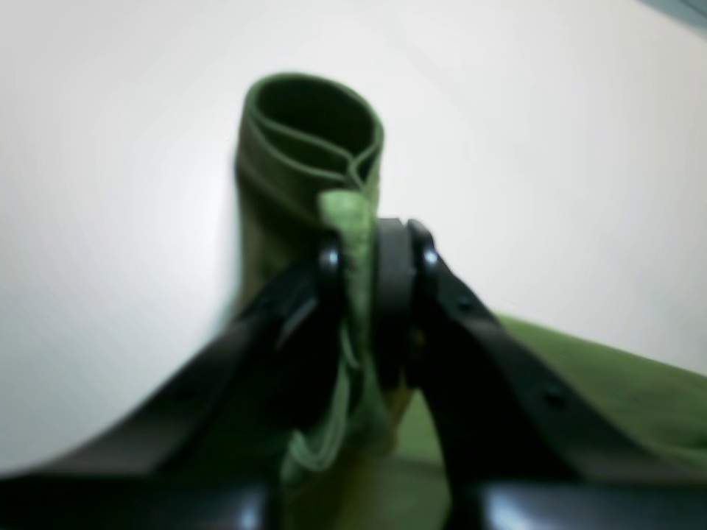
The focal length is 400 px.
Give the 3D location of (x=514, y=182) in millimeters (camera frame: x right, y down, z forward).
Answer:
(131, -67, 321)

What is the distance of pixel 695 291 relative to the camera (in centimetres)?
32.6

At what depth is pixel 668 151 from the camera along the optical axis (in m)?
0.397

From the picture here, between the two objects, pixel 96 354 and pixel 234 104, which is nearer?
pixel 96 354

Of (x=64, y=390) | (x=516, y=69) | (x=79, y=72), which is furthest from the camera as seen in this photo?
(x=516, y=69)

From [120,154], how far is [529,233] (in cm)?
28.5

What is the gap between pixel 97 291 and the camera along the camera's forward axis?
215 mm

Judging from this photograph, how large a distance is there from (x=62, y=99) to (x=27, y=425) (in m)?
0.190

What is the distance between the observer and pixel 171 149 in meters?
0.258

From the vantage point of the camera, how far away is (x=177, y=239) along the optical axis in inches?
9.30

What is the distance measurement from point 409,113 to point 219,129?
147mm

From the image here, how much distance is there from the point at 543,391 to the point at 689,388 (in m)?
0.286

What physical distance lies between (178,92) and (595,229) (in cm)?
33.4

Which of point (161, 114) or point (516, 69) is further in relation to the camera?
point (516, 69)

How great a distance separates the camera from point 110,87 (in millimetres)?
264

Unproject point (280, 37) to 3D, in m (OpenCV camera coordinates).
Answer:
(-0.057, -0.179, 0.319)

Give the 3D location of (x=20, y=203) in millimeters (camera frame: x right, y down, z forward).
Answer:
(-182, -34, 223)

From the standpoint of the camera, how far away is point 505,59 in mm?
383

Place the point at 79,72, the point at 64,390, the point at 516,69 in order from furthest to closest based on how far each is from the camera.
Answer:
the point at 516,69
the point at 79,72
the point at 64,390

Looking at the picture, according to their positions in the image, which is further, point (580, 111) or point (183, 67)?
point (580, 111)

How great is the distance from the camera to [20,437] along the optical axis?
0.600ft

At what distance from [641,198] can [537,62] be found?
6.63 inches

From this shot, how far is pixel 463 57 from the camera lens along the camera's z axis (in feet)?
1.209
